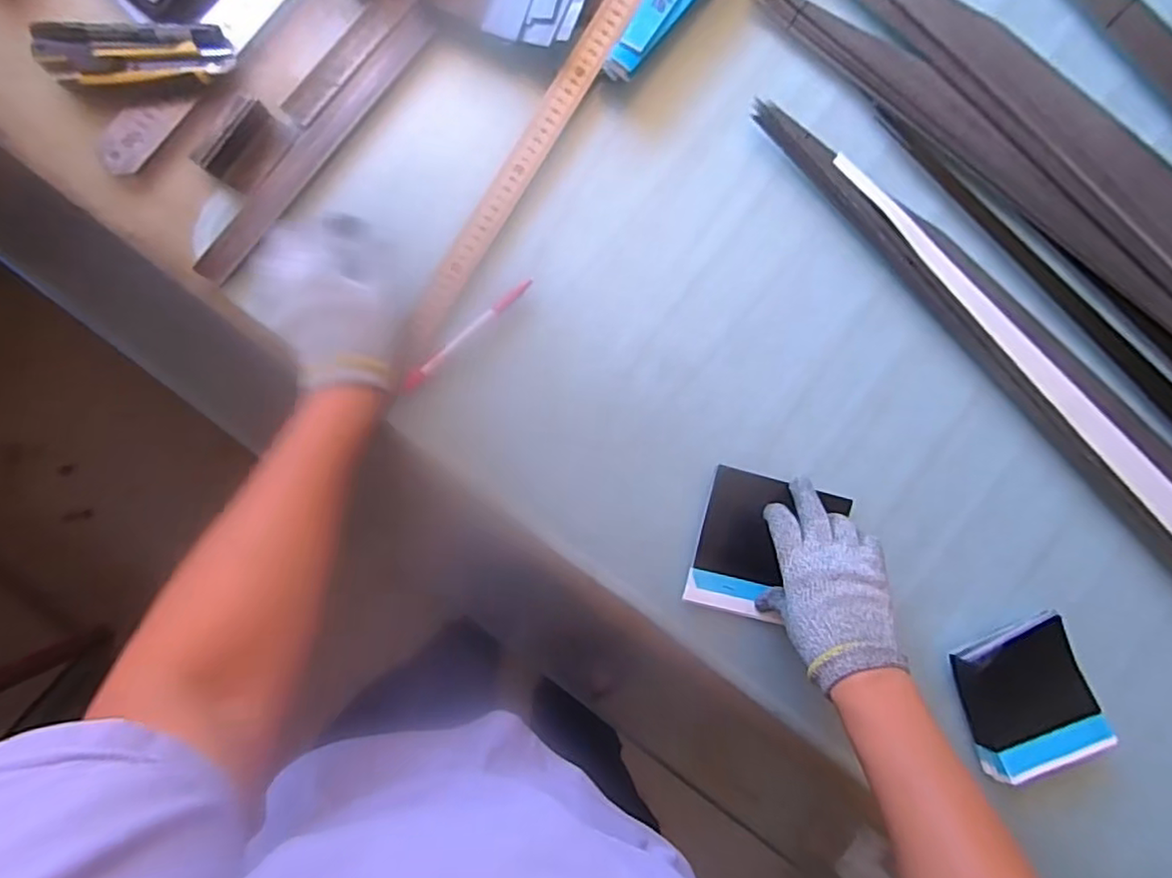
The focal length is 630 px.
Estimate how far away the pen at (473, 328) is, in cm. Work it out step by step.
Edge pixels: (402, 388), (532, 282)
Physical size across the line of sight ≈ 14.1 cm
Size in the image = √((532 − 402)² + (388 − 282)²) = 168 px
Distance = focal length × physical size / size in the image = 630 × 14.1 / 168 = 52.9 cm
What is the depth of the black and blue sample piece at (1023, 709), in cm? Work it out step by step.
Edge pixels: (998, 631), (1057, 769)
Physical size across the line of sight ≈ 13.6 cm
Size in the image = √((1057 − 998)² + (769 − 631)²) = 150 px
Distance = focal length × physical size / size in the image = 630 × 13.6 / 150 = 57.1 cm
